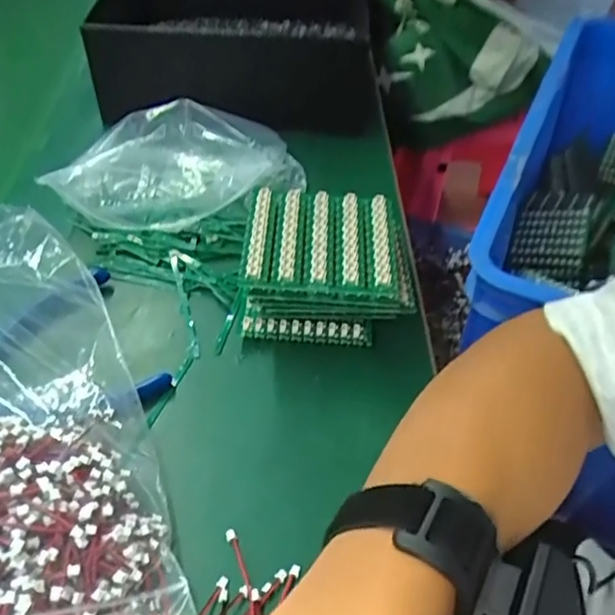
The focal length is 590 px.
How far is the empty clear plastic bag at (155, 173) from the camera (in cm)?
43.1
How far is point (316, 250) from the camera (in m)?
0.341
